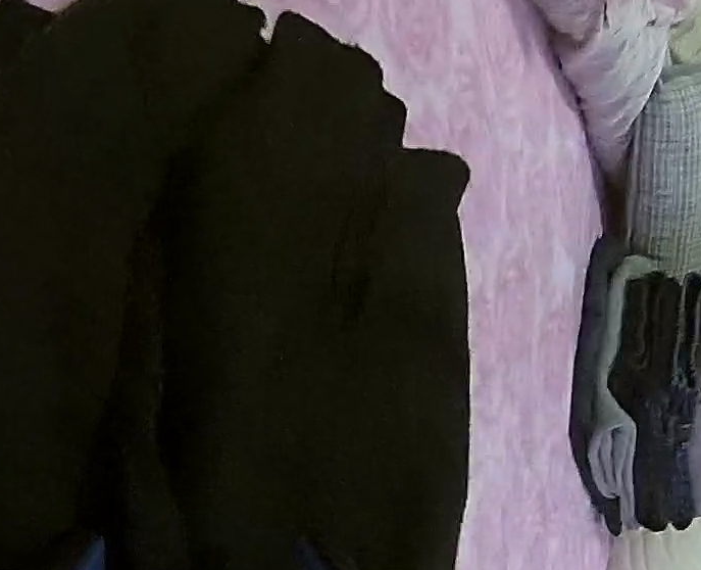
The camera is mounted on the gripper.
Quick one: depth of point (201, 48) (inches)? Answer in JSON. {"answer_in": 8.2}
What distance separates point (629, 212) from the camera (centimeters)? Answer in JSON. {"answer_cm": 98.3}
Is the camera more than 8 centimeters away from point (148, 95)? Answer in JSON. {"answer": true}
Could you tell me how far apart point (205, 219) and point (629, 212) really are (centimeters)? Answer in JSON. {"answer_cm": 88.7}
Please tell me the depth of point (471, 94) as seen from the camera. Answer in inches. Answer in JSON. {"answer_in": 20.6}
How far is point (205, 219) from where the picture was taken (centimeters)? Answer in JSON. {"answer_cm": 20.4}
